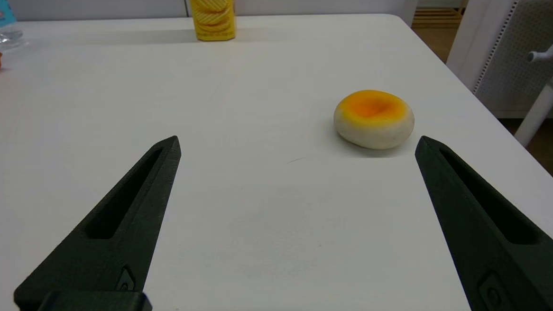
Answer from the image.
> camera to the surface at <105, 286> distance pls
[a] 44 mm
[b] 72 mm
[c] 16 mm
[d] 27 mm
b
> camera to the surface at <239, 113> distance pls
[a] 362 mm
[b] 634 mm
a
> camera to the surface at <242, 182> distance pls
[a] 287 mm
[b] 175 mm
a
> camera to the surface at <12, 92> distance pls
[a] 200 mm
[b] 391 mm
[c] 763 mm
b
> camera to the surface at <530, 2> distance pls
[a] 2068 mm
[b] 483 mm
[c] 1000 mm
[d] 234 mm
c
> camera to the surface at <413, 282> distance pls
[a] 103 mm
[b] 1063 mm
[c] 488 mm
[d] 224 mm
d
